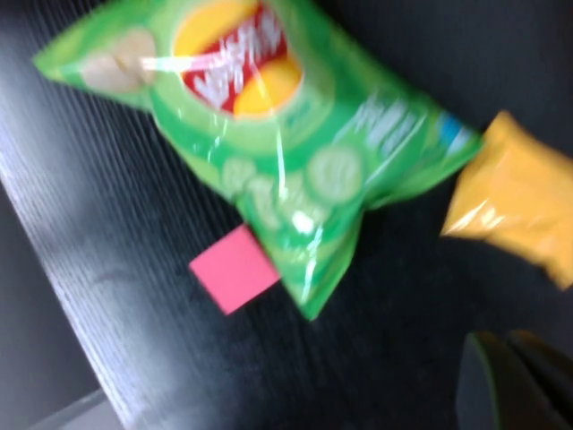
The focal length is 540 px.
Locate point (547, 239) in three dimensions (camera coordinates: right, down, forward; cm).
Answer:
(14.9, 0.7, 31.1)

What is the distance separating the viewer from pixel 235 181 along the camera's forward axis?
10.89 inches

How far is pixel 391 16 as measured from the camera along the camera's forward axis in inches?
11.96

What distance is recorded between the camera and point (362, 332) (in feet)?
1.06

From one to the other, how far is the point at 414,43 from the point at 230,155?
0.12m

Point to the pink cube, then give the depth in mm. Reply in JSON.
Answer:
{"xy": [235, 269], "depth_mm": 309}

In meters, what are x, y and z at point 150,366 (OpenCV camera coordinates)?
(-0.082, 0.086, 0.333)

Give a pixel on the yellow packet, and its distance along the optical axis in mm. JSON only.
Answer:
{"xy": [519, 215], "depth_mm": 308}

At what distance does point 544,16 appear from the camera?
1.002ft

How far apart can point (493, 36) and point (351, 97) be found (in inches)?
4.05

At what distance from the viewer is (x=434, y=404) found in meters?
0.33

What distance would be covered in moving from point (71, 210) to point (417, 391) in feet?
0.76

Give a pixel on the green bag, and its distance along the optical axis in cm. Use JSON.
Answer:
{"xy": [269, 116], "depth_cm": 25.8}

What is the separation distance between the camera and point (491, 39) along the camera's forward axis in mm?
307

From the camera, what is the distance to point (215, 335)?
1.078 feet

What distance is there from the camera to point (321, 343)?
32.6cm

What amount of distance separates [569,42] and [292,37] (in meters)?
0.16
